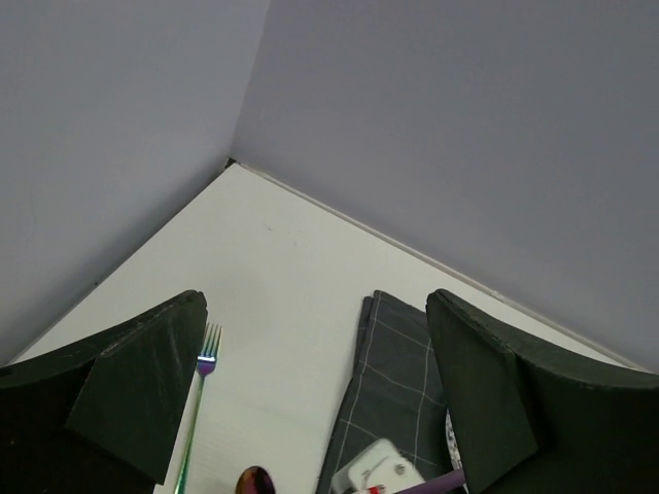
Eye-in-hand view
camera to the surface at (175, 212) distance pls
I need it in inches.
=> 26.8 in
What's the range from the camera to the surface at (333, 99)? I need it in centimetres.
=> 70.3 cm
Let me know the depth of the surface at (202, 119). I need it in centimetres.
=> 60.9 cm
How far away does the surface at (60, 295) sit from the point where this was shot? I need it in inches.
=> 18.2 in
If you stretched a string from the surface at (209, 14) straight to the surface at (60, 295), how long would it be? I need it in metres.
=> 0.377 m
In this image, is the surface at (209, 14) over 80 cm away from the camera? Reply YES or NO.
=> NO
